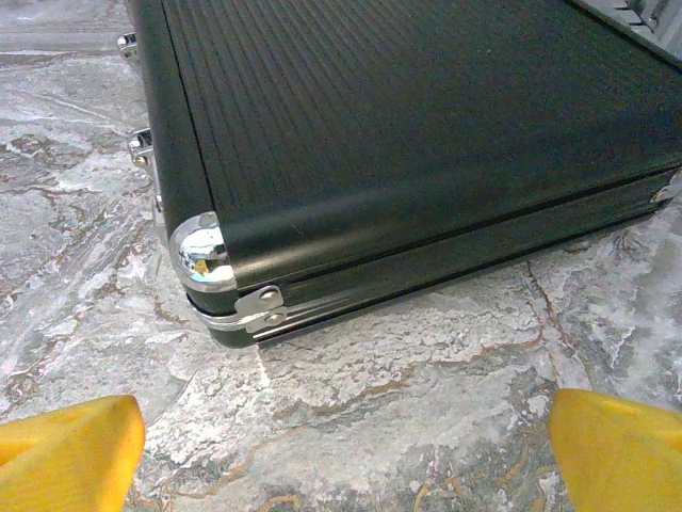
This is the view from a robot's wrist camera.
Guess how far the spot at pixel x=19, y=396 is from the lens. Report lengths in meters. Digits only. 0.150
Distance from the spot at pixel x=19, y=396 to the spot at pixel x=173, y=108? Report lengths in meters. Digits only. 0.118
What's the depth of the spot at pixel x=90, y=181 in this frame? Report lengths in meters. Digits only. 0.216
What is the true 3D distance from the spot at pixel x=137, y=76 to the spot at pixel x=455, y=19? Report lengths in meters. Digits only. 0.207
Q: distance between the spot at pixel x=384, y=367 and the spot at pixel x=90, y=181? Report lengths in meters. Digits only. 0.178
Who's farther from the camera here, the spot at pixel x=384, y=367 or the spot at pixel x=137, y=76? spot at pixel x=137, y=76
